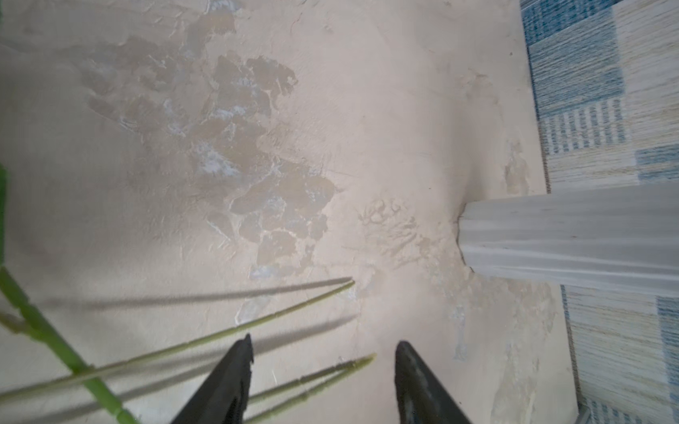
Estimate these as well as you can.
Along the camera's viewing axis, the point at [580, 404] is 0.54 meters out.
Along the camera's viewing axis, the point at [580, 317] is 0.53 meters out.
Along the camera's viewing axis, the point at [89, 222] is 0.13 meters out.
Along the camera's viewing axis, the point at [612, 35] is 0.44 meters out.
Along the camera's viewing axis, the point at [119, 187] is 0.13 meters out.
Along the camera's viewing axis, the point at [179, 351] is 0.15 meters out.
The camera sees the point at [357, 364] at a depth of 0.22 meters.
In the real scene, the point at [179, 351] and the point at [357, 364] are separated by 0.13 meters, point to point.
